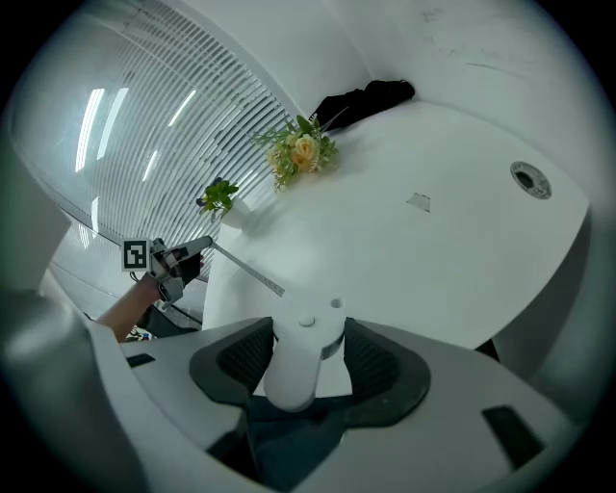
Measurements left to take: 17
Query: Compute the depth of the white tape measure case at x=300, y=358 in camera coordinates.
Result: 77 mm
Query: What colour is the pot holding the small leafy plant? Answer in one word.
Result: White
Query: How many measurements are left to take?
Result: There are 17 measurements left to take.
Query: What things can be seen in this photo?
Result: Table, flowers, potted plant, cloth, tape measure, grippers, arm
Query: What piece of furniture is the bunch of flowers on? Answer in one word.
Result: Table
